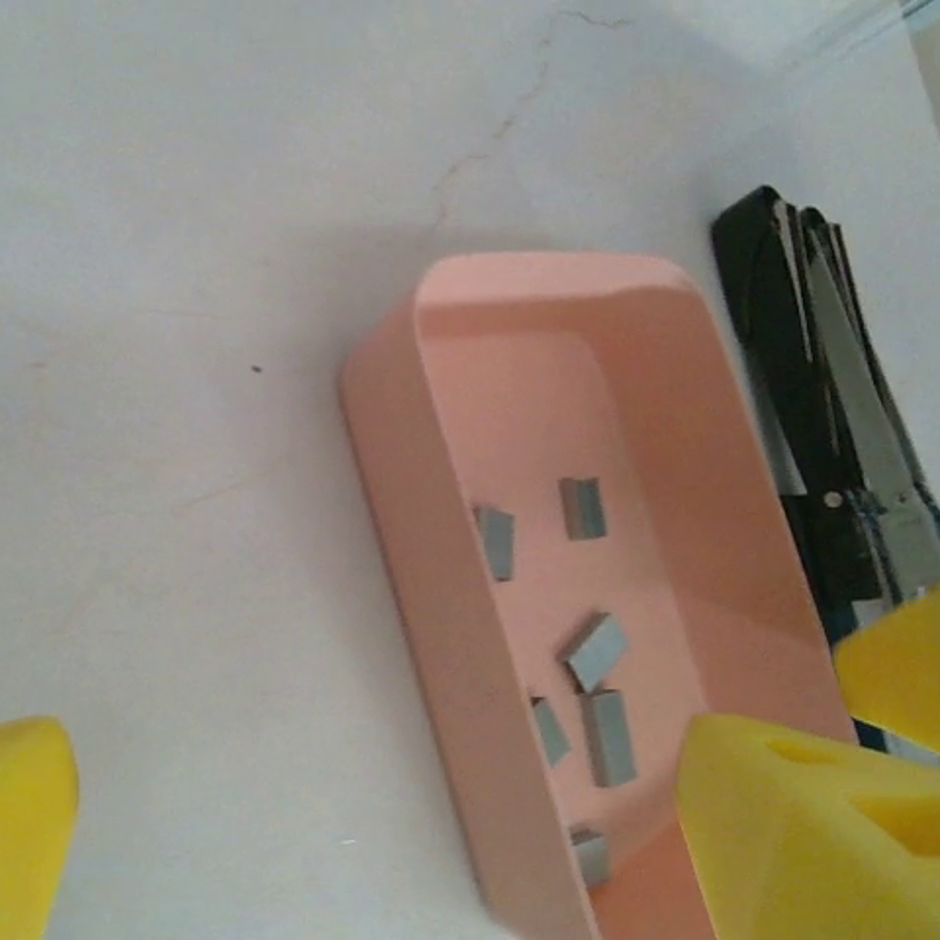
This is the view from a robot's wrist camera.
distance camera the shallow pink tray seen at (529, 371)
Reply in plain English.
The camera is 26cm from the shallow pink tray.
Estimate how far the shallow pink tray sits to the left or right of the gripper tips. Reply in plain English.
5cm right.
